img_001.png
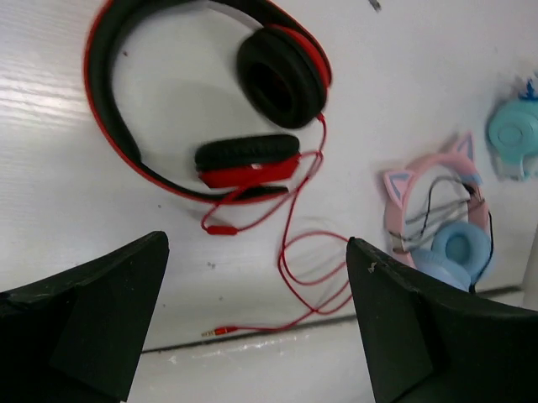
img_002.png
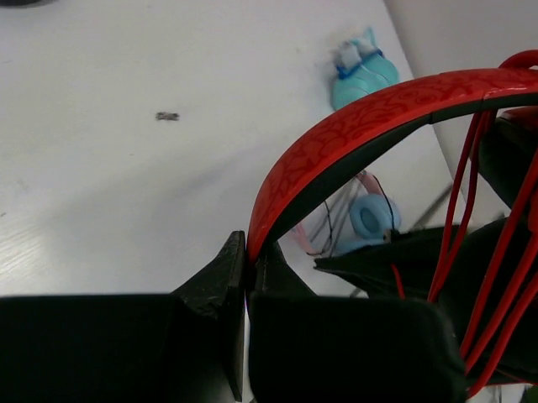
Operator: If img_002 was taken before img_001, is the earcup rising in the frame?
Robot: Yes
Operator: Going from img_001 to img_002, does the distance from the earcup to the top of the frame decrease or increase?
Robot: Increase
